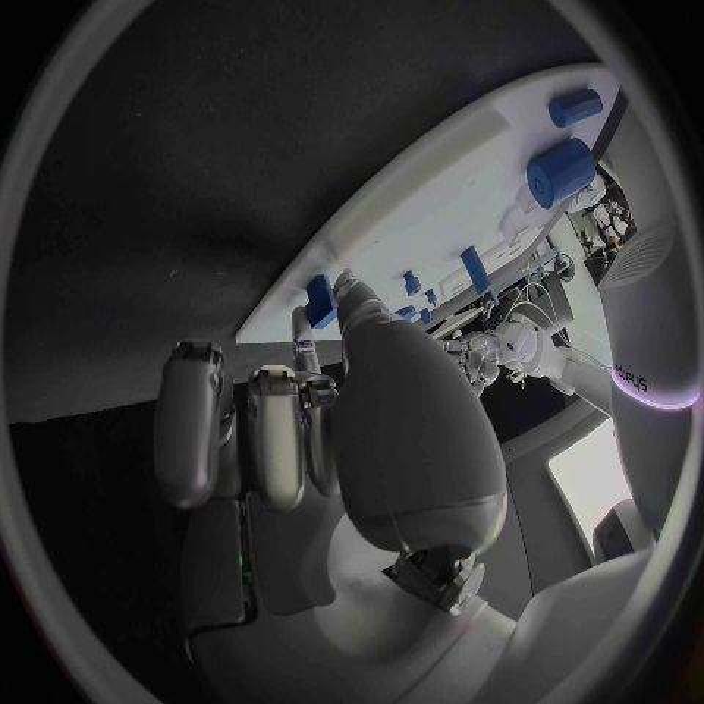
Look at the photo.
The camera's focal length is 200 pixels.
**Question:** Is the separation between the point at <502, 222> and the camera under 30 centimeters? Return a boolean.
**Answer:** true

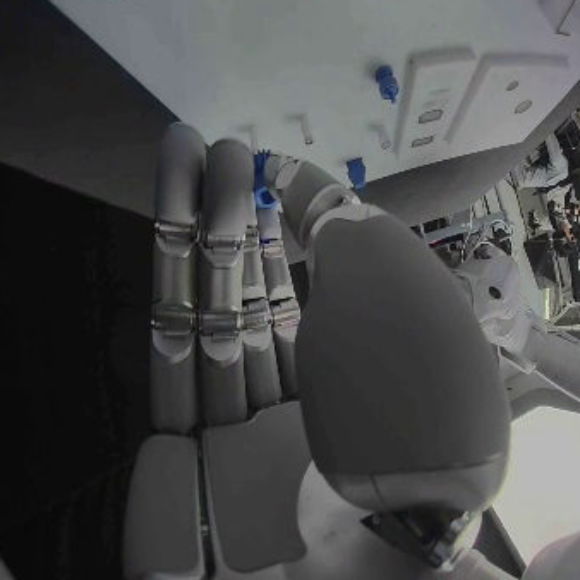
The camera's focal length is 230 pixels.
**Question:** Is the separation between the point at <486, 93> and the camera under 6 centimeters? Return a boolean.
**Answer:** false

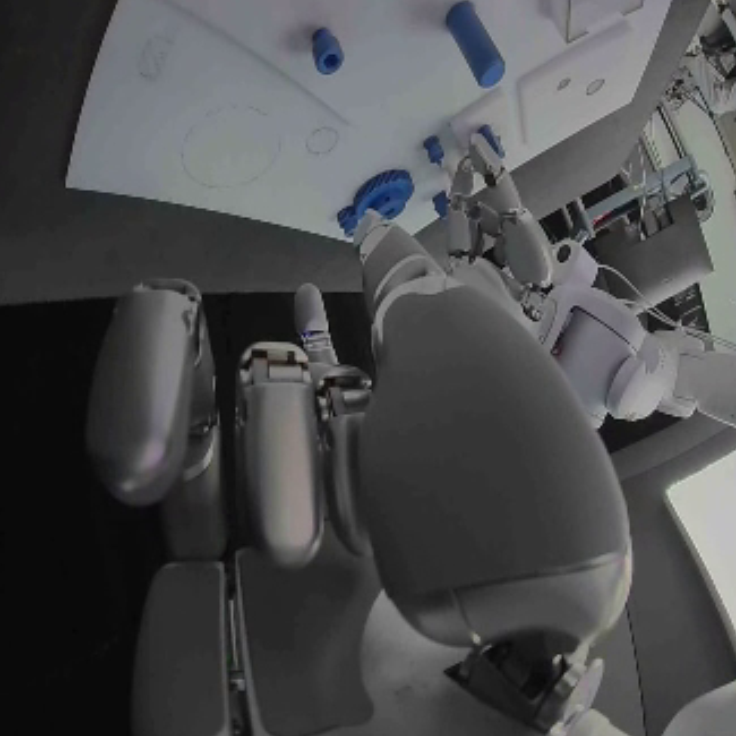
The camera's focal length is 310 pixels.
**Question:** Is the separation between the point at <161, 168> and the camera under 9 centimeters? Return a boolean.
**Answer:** false

